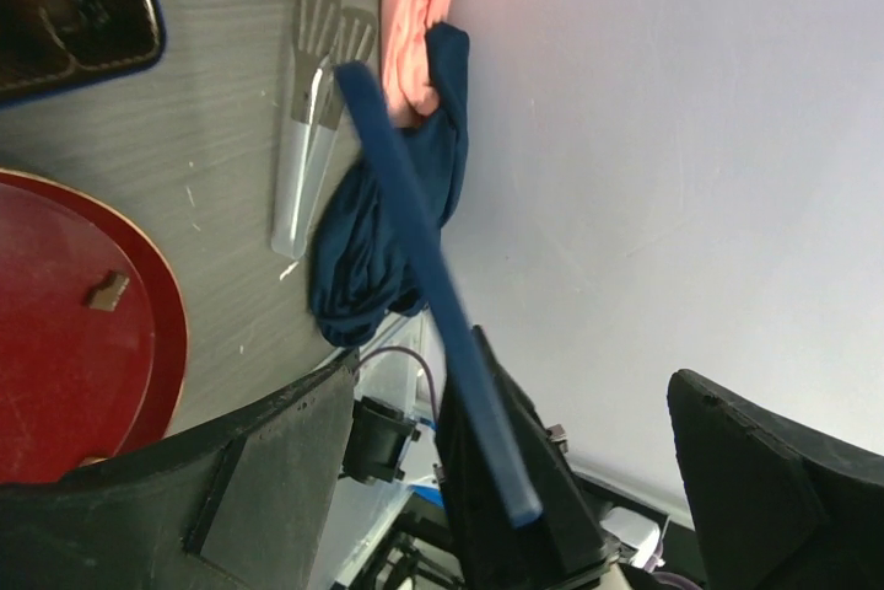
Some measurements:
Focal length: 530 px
Which side would I find the red plate near <92, 361> on relative to my fingers, left or right?
Left
Along the gripper's pointing direction, how far is the fingertip plane from the red plate near <92, 361> in mm? Roughly is fine.
Approx. 122 millimetres
